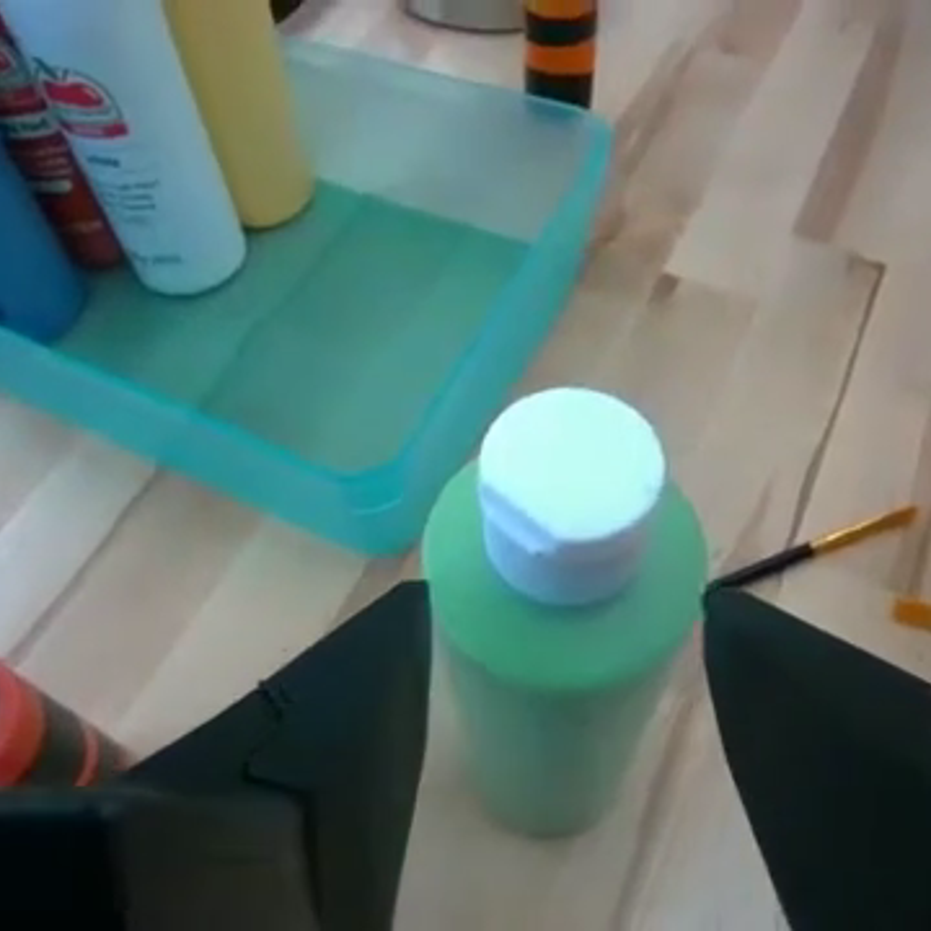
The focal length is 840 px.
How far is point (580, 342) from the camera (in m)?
0.34
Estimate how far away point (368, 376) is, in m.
0.34
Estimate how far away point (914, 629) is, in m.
0.27
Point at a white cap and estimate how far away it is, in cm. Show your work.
Position in the image: (570, 484)
Opposite edges: (529, 599), (599, 391)
Span in the image = √((599 − 529)² + (599 − 391)²) = 219 px
True span ≈ 3.3 cm
Depth = focal length × true span / span in the image = 840 × 3.3 / 219 = 12.7 cm
